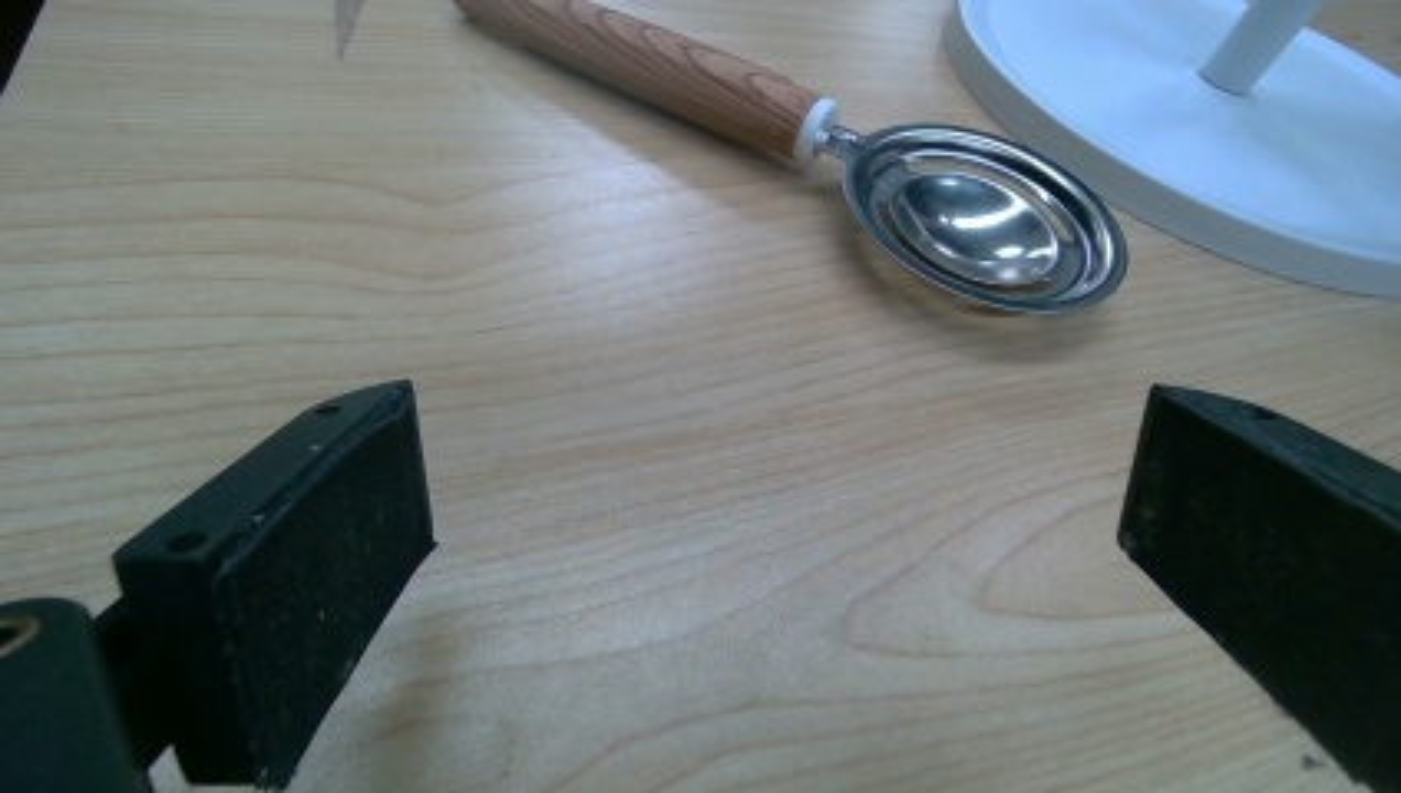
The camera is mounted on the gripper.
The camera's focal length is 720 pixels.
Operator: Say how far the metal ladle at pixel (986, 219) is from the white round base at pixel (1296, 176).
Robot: 14 cm
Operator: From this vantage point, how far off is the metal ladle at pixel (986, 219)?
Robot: 18 cm
